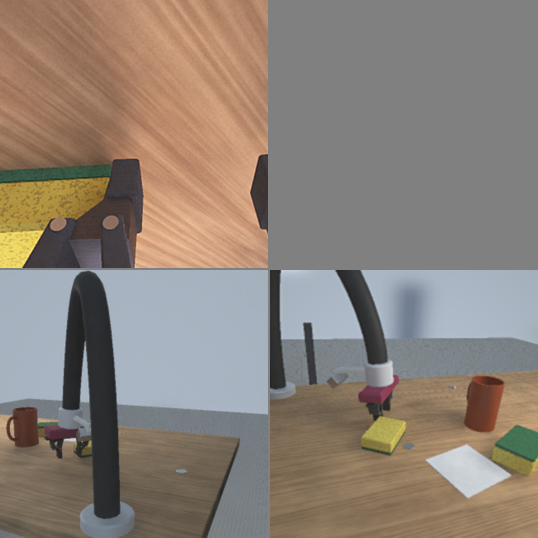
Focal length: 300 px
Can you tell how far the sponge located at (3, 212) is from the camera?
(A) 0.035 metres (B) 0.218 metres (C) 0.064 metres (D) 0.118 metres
(D) 0.118 metres

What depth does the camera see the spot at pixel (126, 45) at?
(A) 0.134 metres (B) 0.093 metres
(B) 0.093 metres

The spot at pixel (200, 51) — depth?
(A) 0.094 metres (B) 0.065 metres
(A) 0.094 metres

